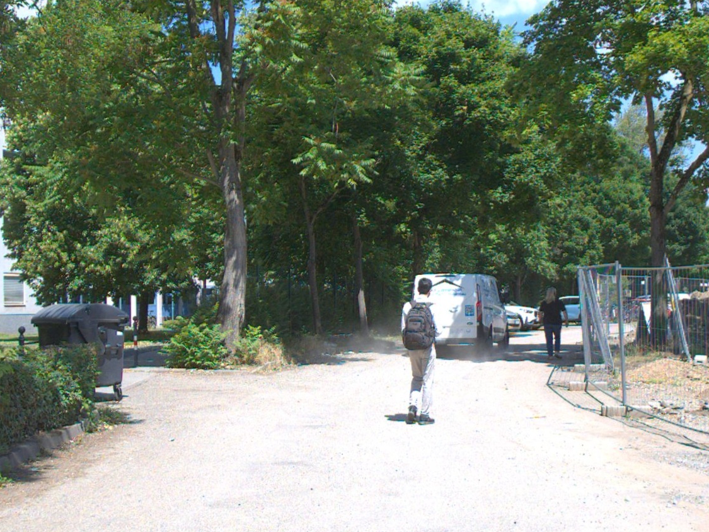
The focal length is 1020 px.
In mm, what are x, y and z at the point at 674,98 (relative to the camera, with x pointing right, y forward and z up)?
(7958, 25514, 3987)

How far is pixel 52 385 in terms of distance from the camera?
34.8ft

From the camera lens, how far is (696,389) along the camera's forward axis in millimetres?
16195

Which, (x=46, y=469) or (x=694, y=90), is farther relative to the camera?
(x=694, y=90)

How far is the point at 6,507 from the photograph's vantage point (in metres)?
7.45

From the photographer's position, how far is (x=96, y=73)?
37.8 ft

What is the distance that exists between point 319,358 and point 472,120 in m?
10.1

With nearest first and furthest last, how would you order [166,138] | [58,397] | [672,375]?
1. [58,397]
2. [672,375]
3. [166,138]

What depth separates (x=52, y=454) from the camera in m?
9.99

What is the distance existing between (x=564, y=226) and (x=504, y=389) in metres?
41.2

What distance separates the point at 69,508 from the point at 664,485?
489cm

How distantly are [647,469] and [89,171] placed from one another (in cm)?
1436

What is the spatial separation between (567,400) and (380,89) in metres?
10.4

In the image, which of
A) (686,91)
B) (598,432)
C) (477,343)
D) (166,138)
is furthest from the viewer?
(477,343)

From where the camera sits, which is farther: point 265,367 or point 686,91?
point 686,91

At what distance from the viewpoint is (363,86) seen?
21483mm

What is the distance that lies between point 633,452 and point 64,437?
596 centimetres

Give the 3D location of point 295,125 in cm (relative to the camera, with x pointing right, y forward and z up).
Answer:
(-131, 2274, 298)

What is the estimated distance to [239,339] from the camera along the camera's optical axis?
21195mm

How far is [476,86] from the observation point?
3249cm

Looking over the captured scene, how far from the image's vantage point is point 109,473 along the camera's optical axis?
8.96m

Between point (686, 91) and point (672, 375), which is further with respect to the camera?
point (686, 91)

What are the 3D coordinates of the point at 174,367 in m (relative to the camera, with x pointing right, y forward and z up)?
(-3.72, 21.04, -2.01)
